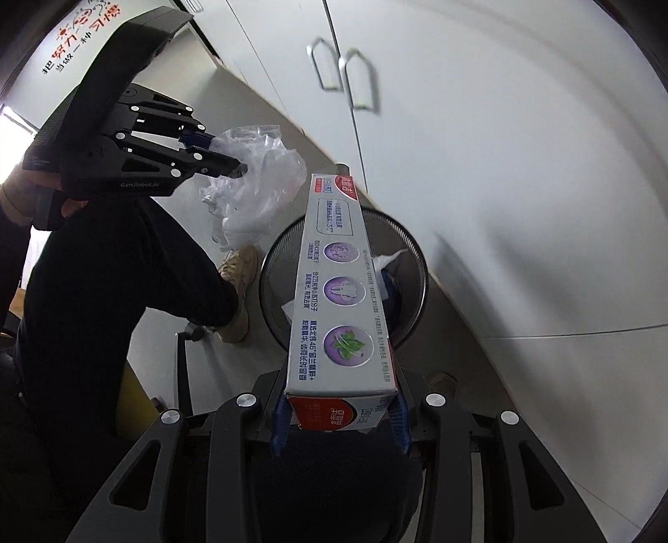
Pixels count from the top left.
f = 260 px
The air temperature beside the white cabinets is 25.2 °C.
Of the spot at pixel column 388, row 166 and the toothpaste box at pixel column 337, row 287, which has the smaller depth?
the toothpaste box at pixel column 337, row 287

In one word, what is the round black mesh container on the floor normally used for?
Trash

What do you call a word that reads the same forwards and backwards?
A palindrome

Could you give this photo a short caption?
Two grippers tidying up over a bin

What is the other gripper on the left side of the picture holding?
A crumpled clear plastic bag

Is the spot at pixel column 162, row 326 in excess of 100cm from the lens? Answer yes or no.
no

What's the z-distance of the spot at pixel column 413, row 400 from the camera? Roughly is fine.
8cm

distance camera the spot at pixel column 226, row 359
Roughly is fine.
69cm

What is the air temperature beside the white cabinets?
It is 25.2 °C beside the white cabinets.

